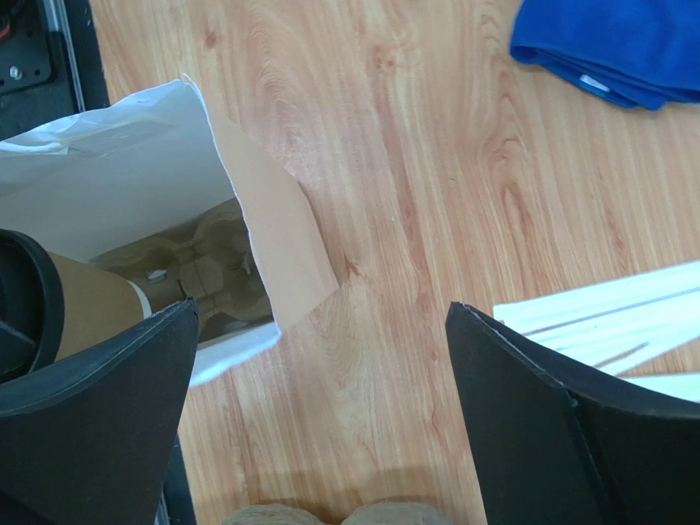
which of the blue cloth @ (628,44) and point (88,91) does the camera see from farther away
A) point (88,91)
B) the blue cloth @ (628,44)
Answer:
A)
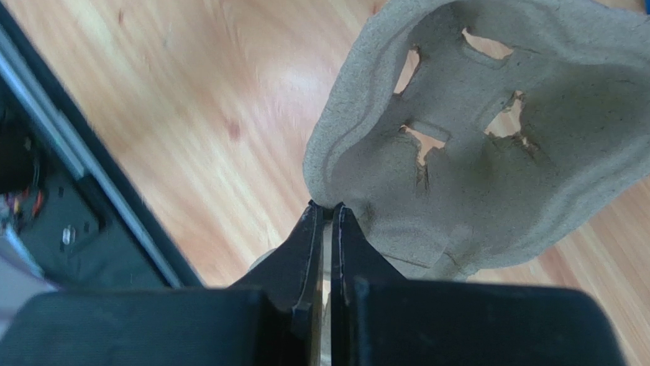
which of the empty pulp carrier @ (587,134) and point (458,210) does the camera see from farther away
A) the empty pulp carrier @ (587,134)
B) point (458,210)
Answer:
B)
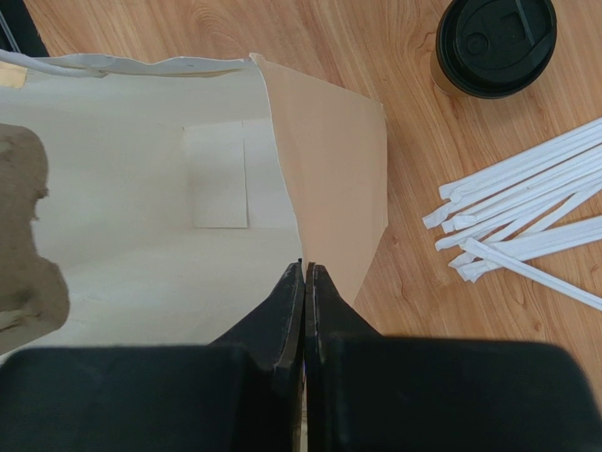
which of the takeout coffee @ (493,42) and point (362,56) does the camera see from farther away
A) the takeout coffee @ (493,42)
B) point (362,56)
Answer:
B)
